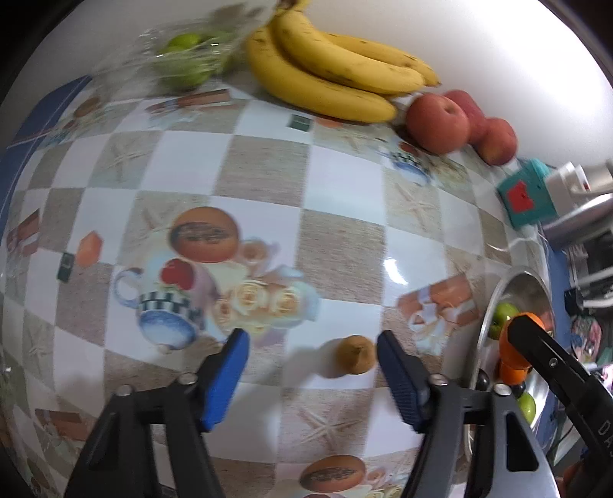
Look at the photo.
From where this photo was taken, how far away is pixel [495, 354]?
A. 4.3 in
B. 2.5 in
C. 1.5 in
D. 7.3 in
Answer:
D.
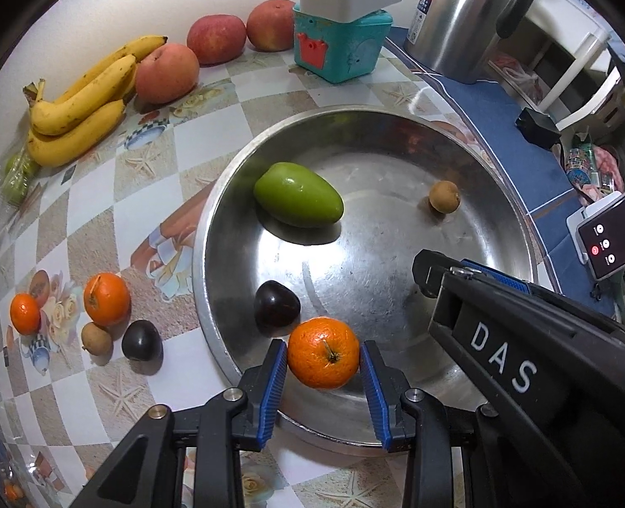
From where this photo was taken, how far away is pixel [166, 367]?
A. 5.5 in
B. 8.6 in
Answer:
A.
